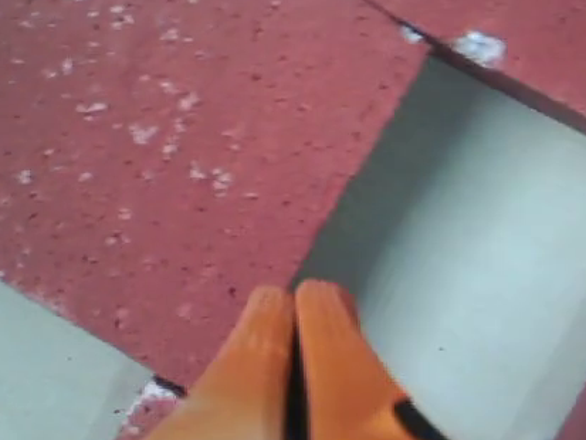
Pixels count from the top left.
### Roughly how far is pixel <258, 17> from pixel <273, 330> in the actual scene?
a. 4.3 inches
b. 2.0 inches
a. 4.3 inches

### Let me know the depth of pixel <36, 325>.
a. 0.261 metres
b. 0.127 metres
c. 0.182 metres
a. 0.261 metres

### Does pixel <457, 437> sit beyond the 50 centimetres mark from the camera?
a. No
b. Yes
a. No

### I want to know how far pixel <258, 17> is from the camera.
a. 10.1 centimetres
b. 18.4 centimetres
b. 18.4 centimetres

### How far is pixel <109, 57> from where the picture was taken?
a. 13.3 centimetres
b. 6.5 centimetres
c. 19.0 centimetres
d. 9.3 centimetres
c. 19.0 centimetres

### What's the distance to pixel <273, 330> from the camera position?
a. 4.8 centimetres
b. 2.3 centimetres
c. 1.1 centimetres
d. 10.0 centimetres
d. 10.0 centimetres

